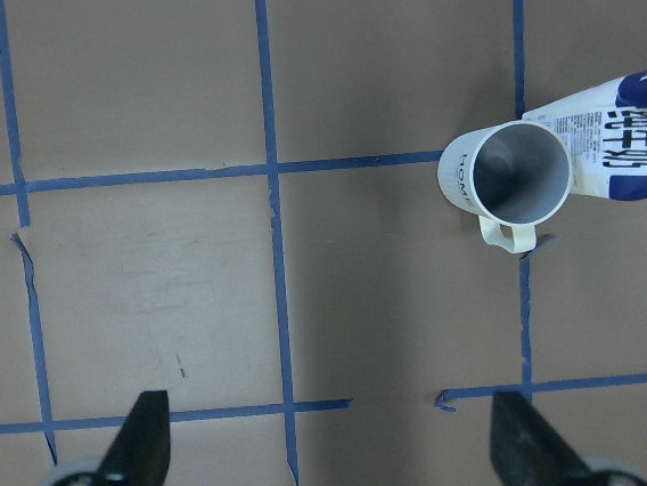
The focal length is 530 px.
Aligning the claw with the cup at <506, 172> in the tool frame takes 19.4 cm right and 5.8 cm up.
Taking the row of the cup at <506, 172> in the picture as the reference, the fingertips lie below it.
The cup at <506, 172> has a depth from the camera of 50.1 cm.
